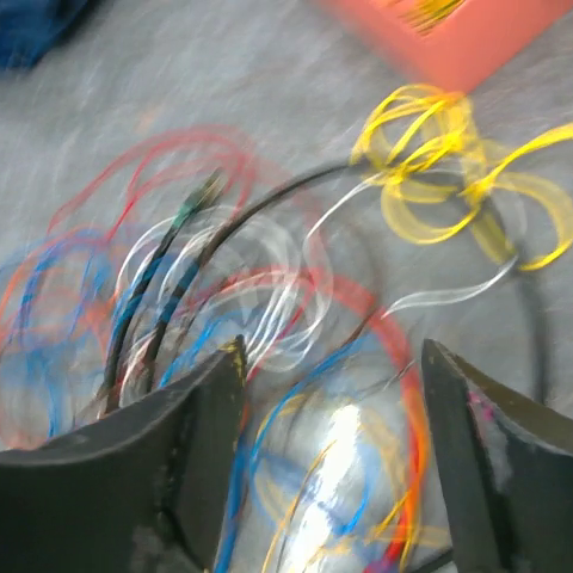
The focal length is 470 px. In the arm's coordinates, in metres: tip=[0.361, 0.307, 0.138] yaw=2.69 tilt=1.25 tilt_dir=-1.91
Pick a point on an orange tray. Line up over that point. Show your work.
Orange tray: at (470, 44)
Spot straight below the gripper: (402, 399)
Offset right in the picture ~ 0.059 m
Offset up in the picture ~ 0.193 m
Picture right, in the arm's axes = (cos(yaw), sin(yaw)) = (cos(2.69), sin(2.69)) = (-0.900, 0.436)
Picture up, in the arm's axes = (-sin(yaw), cos(yaw)) = (-0.436, -0.900)
Move = offset right * picture right + offset up * picture up = 0.059 * (-0.900, 0.436) + 0.193 * (-0.436, -0.900) = (-0.137, -0.148) m
Target = tip + move = (0.361, 0.307) + (-0.137, -0.148) = (0.224, 0.159) m
Length of the move = sqrt((-0.137)**2 + (-0.148)**2) = 0.202 m
Lined up to begin with (within 0.02 m)? 0.202 >= 0.02, so no
